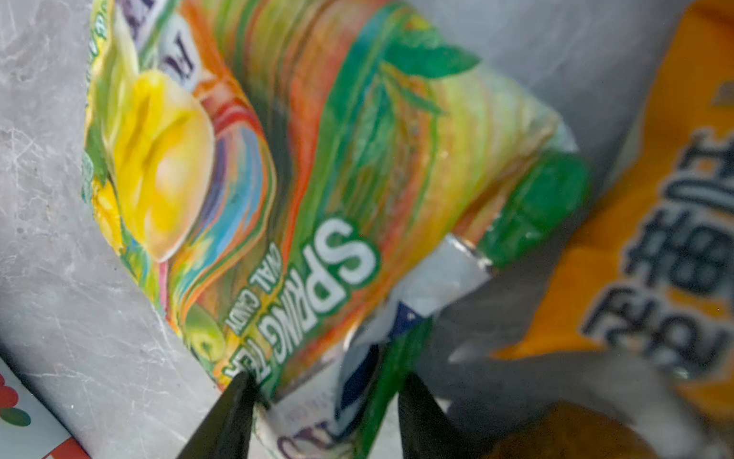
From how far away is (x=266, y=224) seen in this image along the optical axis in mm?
62

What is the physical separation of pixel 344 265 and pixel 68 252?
174mm

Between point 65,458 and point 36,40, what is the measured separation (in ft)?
0.770

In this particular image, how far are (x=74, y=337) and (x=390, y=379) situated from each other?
19.8cm

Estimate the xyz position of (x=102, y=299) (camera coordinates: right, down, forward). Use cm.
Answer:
(-13.3, 3.3, 14.8)

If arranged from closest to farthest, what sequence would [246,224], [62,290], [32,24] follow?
[246,224], [32,24], [62,290]

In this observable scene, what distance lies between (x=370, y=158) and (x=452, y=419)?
3.37 inches

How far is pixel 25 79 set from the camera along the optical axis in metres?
0.121

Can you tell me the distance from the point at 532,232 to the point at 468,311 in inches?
1.67

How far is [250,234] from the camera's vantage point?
65 millimetres

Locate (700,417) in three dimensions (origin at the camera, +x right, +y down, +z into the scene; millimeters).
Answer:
(72, 38, 84)

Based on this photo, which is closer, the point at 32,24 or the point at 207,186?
the point at 207,186

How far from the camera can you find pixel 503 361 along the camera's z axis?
9.4cm

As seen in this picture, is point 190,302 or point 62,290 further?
point 62,290

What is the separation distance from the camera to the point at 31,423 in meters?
0.190

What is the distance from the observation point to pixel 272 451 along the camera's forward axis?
0.094m

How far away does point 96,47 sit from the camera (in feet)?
0.236

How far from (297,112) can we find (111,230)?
0.285 feet

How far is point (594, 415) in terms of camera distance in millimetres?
90

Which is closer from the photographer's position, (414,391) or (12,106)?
(414,391)

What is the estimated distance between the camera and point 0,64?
12.4 centimetres

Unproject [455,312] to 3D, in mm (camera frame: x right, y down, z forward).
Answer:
(23, 21, 93)

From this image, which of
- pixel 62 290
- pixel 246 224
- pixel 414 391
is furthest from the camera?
pixel 62 290
